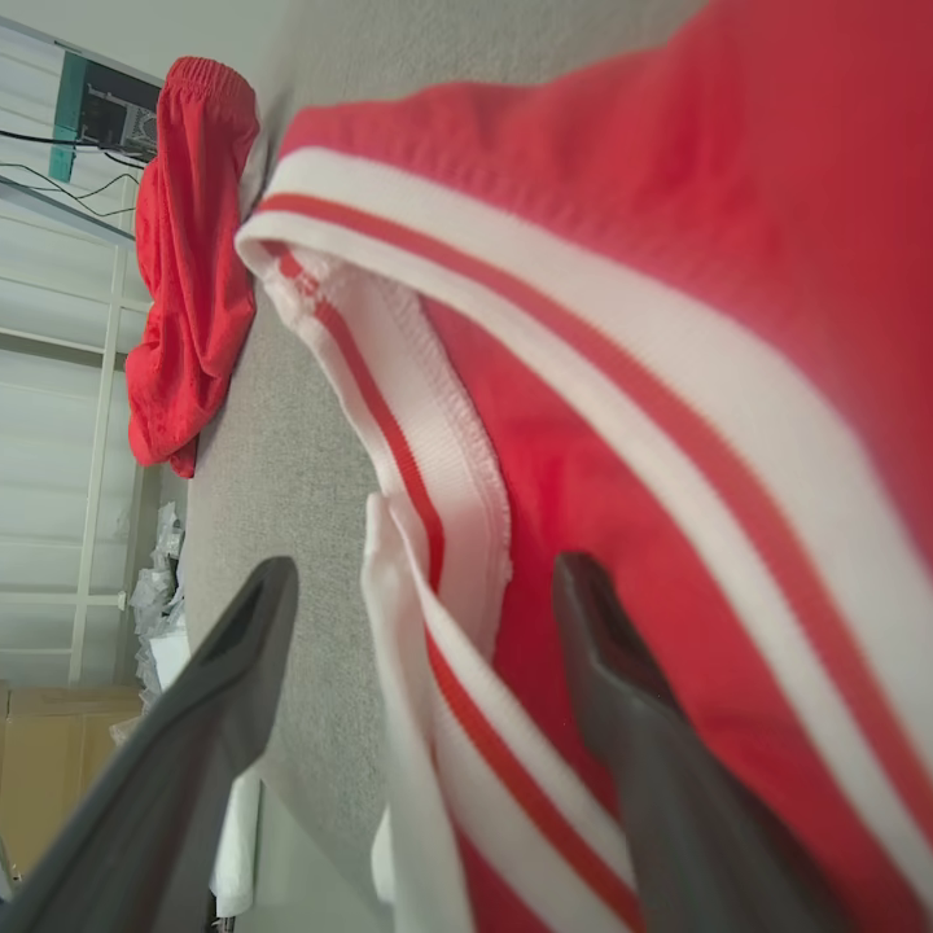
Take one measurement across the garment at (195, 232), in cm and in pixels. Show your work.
Physical size ≈ 23.9 cm
Opposite edges: (181, 474), (206, 59)
Size in pixels = √((206 - 181)² + (474 - 59)²) = 416 px
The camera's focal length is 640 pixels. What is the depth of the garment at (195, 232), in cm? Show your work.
Distance from the camera = focal length × physical size / size in pixels = 640 × 23.9 / 416 = 36.8 cm
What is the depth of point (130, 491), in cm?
243.7
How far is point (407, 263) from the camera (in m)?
0.089
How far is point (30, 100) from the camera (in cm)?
201.8
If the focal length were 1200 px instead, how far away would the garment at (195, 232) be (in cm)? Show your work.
Distance from the camera = focal length × physical size / size in pixels = 1200 × 23.9 / 416 = 68.9 cm
